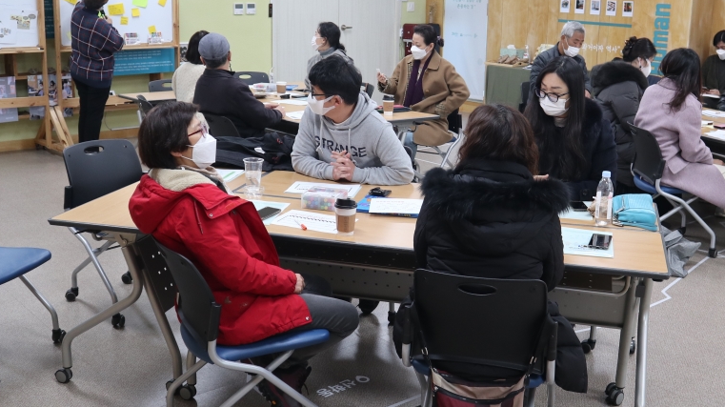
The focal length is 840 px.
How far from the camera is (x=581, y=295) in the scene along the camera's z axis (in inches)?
124

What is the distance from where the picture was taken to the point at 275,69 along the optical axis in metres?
10.1

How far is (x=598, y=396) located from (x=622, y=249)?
86 centimetres

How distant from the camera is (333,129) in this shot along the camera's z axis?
160 inches

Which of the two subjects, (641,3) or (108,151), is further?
(641,3)

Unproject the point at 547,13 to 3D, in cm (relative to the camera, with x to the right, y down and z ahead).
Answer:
(222, -227, 992)

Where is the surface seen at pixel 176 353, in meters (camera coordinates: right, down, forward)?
(-0.74, 0.59, 3.37)

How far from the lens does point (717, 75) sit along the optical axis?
8037 millimetres

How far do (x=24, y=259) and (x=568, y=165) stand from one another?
8.27 feet

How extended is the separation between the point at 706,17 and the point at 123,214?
6905 millimetres

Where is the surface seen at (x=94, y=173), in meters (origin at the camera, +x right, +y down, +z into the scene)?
(-1.33, -0.15, 4.19)

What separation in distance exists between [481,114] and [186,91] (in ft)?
12.0

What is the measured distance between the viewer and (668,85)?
5.15m

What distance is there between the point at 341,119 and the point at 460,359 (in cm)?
162

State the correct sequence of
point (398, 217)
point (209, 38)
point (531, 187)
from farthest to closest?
point (209, 38)
point (398, 217)
point (531, 187)

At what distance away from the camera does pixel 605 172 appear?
3.48m

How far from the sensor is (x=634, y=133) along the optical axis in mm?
5410

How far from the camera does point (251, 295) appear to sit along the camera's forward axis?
292 cm

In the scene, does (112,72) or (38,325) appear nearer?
(38,325)

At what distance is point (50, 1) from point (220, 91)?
3814 millimetres

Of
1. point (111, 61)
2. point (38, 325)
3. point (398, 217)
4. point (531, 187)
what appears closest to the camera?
point (531, 187)

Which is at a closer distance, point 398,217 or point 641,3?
point 398,217

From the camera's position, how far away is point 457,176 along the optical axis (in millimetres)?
2729
